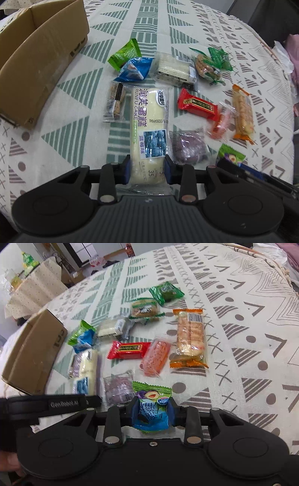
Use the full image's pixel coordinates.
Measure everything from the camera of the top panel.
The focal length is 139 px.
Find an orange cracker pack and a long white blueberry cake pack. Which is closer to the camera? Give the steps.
Orange cracker pack: pixel (242, 113), depth ~ 18.9 cm
Long white blueberry cake pack: pixel (147, 116), depth ~ 14.7 cm
Depths: 14.7 < 18.9
Answer: long white blueberry cake pack
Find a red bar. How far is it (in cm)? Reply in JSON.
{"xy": [198, 106], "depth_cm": 18.4}
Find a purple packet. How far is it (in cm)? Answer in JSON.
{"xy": [186, 148], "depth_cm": 16.2}
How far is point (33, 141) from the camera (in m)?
0.146
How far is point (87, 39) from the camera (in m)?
0.207
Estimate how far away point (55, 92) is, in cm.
17.2
